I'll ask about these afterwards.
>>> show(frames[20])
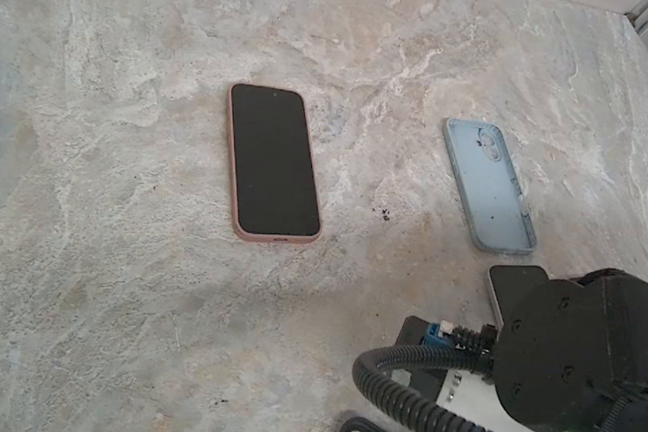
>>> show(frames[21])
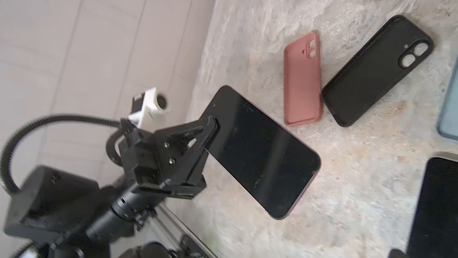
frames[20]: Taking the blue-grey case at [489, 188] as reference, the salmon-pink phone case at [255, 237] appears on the left side in the photo.
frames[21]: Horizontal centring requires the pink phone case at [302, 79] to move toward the left.
